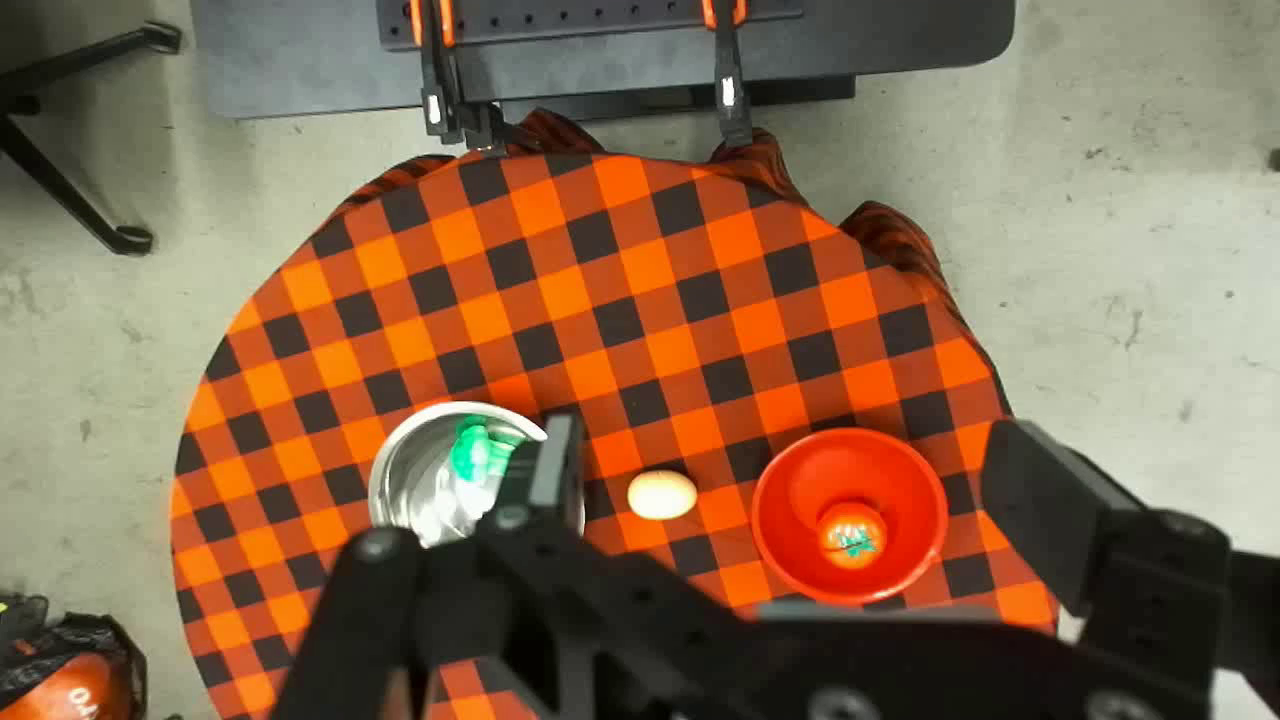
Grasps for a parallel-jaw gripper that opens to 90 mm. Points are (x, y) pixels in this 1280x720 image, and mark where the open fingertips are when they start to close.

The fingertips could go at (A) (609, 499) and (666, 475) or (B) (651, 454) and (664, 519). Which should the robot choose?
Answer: B

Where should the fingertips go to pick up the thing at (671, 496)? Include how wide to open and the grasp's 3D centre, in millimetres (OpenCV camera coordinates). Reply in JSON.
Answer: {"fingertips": [[662, 451], [664, 520]], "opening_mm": 71, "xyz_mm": [22, 119, 701]}

